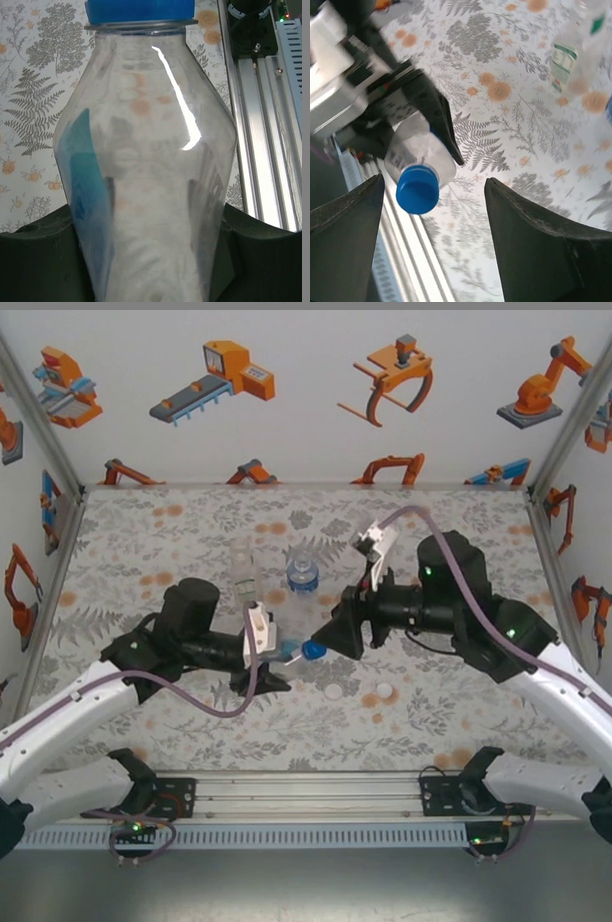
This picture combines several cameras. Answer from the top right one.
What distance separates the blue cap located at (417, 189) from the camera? approx. 6.6 inches
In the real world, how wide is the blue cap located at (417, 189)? approx. 1.1 inches
